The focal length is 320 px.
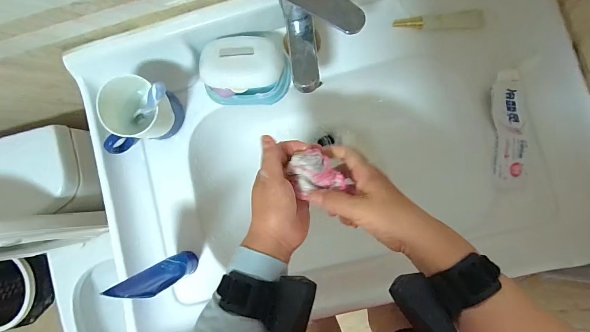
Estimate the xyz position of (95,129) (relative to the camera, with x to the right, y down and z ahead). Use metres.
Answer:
(-0.308, -0.057, 0.489)

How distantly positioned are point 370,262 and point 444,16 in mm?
395

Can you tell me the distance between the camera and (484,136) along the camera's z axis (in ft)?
1.601

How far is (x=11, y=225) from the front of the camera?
65.7 centimetres

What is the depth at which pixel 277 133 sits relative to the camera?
62.9 centimetres

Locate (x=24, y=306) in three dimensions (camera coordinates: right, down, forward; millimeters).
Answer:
(-913, 474, 1068)

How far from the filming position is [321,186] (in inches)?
14.42

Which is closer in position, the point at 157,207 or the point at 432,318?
the point at 432,318

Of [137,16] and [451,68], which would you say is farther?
[451,68]

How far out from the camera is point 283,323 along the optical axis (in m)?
0.301

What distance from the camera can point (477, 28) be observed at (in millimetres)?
473

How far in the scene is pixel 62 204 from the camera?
60.9 centimetres

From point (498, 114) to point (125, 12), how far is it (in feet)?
1.805

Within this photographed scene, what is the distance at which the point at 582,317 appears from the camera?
0.552m

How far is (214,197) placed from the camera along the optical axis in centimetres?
55.5

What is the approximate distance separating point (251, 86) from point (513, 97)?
38.5 centimetres

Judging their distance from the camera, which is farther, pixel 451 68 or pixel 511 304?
pixel 451 68

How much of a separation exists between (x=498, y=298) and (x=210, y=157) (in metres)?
0.452

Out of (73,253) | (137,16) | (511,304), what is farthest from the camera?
(73,253)

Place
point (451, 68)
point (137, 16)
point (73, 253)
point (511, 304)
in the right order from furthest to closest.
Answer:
1. point (73, 253)
2. point (451, 68)
3. point (137, 16)
4. point (511, 304)

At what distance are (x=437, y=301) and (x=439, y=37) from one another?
0.385 meters

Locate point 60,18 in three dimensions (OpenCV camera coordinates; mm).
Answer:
(-305, -192, 413)

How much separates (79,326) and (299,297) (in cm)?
95.7
